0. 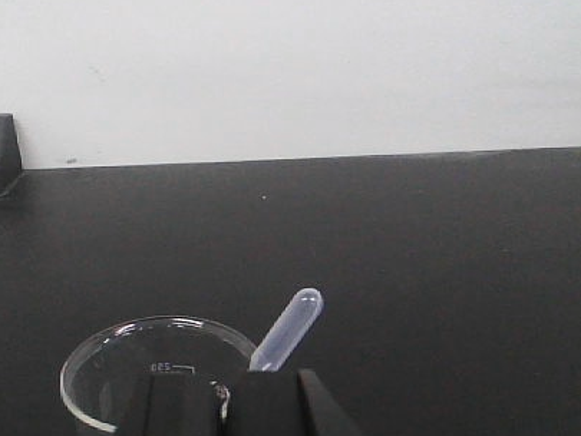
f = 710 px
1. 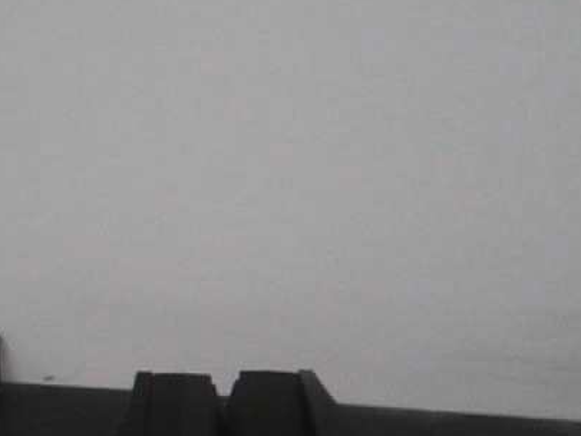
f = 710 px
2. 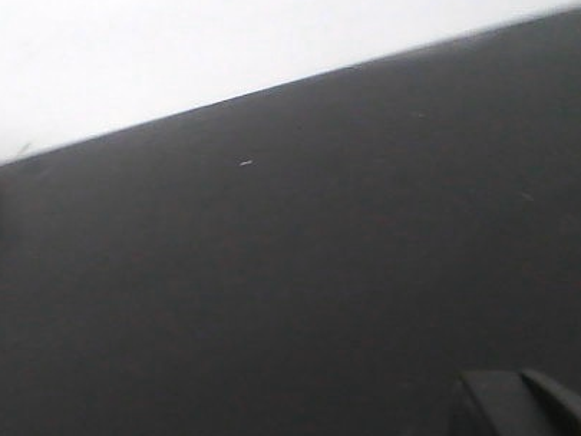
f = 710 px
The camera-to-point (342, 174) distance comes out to 584 millimeters.
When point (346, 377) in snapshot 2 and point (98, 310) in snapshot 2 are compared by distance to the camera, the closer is point (346, 377) in snapshot 2.
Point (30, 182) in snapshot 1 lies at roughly 774 millimeters from the camera.
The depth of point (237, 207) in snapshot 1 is 801 millimeters.
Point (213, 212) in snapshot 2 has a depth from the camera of 577 millimeters.
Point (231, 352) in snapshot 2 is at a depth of 452 millimeters.
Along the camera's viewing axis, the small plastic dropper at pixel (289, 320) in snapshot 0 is 258 millimeters out.
